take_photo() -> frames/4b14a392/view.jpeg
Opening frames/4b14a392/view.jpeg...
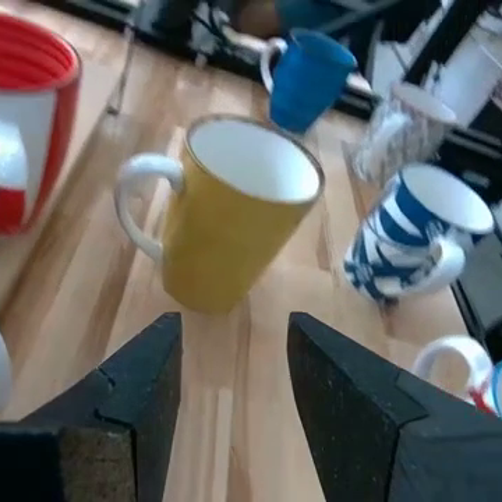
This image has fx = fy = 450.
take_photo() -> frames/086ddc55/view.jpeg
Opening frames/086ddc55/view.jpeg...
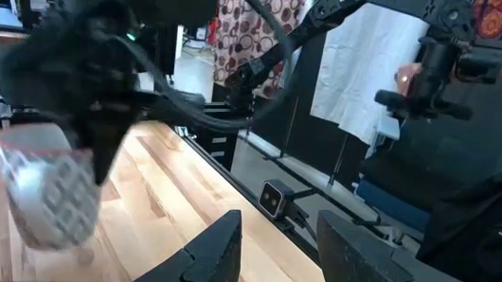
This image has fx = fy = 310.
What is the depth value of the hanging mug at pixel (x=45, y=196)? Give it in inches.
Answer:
9.6 inches.
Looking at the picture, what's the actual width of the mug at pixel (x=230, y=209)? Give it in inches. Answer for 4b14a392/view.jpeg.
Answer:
4.0 inches.
